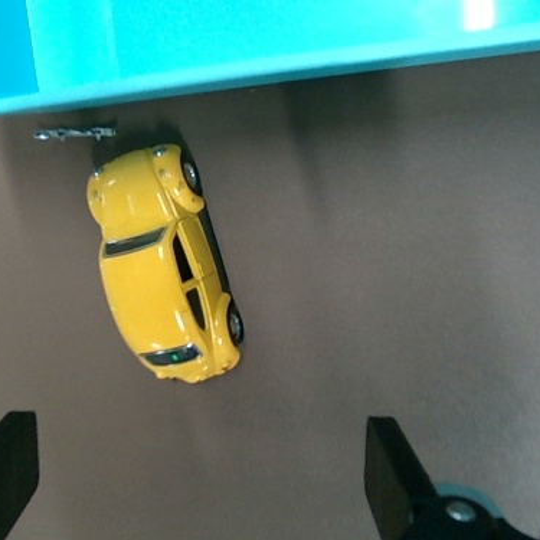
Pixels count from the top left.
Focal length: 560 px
Does the yellow beetle car located at (162, 265) fit in 1 in of space side to side?
no

